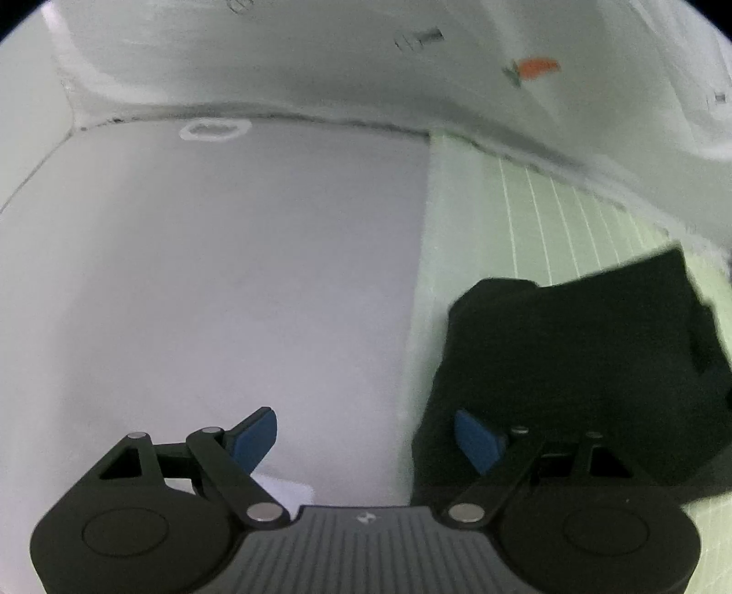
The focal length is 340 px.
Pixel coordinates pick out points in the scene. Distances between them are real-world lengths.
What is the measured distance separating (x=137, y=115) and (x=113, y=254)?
284mm

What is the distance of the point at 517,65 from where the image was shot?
28.1 centimetres

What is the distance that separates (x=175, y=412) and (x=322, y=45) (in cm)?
38.5

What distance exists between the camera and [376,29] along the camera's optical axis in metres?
0.269

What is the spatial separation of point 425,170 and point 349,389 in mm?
259

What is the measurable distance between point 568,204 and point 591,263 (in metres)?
0.106

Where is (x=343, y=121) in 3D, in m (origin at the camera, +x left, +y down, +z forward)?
(0.038, -0.253, 0.388)

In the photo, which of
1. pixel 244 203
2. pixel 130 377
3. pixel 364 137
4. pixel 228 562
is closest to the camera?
pixel 228 562

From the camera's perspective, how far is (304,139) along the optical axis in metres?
0.360

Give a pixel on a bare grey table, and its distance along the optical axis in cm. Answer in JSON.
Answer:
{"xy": [229, 274], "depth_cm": 25.5}

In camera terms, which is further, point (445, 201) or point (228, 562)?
point (445, 201)

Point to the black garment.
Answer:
(572,357)

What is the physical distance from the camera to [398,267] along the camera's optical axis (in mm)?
280

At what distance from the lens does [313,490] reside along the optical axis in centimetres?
18.6

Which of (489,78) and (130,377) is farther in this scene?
(489,78)

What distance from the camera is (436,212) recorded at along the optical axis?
1.057 ft

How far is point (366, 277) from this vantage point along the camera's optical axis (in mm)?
270

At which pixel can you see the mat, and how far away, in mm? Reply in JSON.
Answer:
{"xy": [549, 220], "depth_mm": 361}

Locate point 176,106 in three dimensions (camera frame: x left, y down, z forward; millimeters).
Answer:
(272, -297, 355)

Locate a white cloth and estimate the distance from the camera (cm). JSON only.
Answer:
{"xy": [320, 60], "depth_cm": 30.8}

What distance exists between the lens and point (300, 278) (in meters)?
0.261
